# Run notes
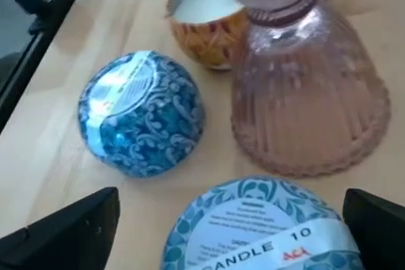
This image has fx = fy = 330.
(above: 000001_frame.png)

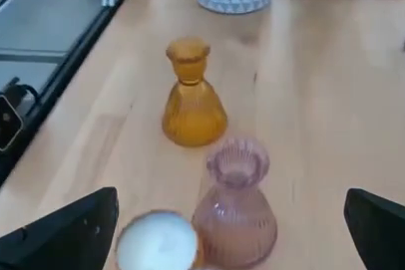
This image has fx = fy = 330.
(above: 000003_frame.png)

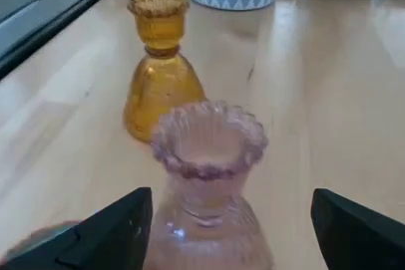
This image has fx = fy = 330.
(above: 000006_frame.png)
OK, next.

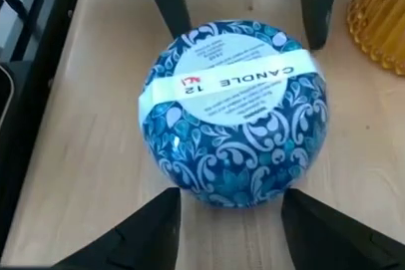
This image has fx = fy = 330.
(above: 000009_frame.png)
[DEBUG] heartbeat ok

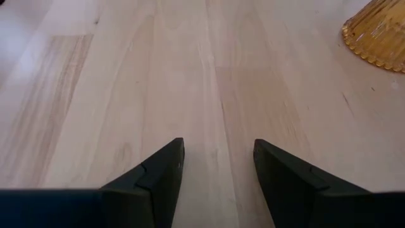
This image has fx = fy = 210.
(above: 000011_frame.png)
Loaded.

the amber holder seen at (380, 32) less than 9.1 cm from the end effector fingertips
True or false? false
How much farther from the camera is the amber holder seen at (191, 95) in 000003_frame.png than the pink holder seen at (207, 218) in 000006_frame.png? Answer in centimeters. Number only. 18.6
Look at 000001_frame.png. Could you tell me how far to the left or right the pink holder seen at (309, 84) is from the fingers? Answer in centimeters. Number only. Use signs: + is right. +2.6
